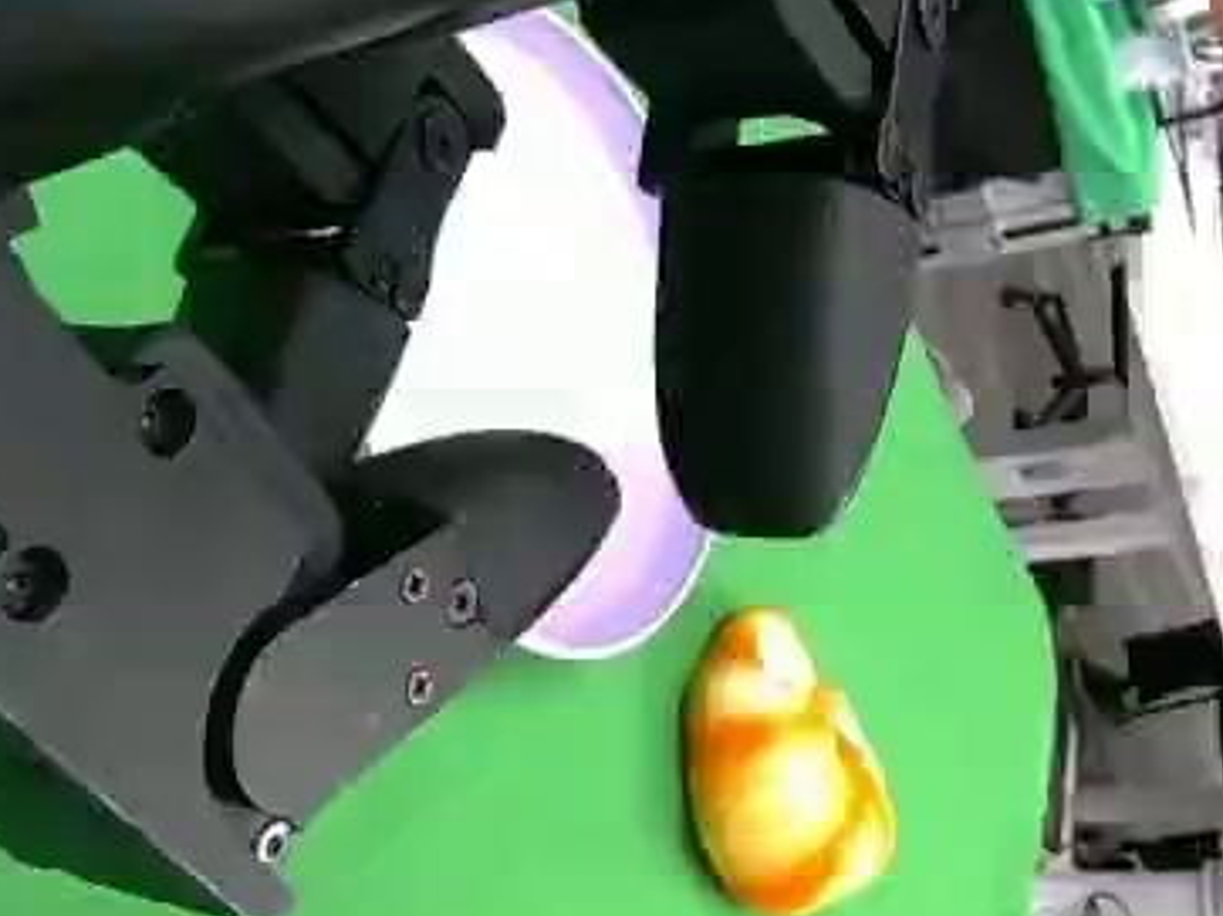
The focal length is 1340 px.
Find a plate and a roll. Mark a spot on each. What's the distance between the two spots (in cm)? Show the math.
Plate: pixel (555, 316), depth ≈ 42.1 cm
Roll: pixel (792, 768), depth ≈ 44.1 cm
Offset in the image plane ≈ 16.9 cm
Depth offset = 44.1 − 42.1 = 2.0 cm
Distance = √(offset in the image plane² + depth offset²) = √(16.9² + 2.0²) = 17.0 cm
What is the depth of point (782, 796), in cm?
43.6
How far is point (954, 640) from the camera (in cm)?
70.9
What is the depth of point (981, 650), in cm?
74.6
